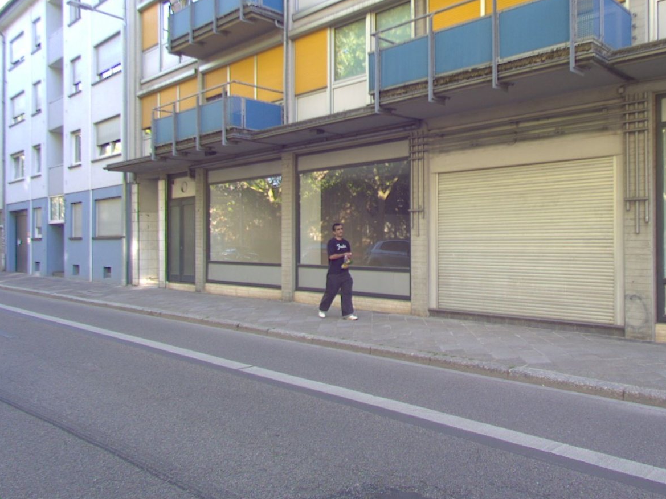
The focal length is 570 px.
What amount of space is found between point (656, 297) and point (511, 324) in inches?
92.0

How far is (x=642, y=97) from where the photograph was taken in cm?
731

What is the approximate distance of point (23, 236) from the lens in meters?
29.9

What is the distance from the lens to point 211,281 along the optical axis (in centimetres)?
1595

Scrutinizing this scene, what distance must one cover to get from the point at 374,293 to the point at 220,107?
5.37 metres

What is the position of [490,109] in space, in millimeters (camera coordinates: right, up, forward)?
(2634, 2278, 9192)

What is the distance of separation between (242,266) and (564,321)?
28.7ft

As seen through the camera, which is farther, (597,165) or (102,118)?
(102,118)

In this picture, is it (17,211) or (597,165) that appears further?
(17,211)

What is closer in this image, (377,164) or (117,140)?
(377,164)

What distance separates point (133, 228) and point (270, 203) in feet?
16.4

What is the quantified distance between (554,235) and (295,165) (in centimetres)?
662

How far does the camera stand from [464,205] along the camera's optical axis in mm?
9731

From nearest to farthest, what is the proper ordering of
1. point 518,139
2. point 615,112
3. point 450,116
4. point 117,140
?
point 615,112 → point 518,139 → point 450,116 → point 117,140

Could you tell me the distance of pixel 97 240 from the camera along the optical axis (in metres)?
22.0

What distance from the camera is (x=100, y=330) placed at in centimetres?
1114

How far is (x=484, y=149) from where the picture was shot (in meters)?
9.43

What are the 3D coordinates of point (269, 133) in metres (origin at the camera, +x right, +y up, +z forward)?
(-1.32, 2.42, 12.33)

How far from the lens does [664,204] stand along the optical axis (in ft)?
23.7

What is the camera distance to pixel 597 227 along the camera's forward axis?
7.97 metres

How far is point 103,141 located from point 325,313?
1424 cm

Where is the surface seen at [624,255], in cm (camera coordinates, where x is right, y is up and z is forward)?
(416, -9, 769)

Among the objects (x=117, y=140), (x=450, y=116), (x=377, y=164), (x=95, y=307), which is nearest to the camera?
(x=450, y=116)
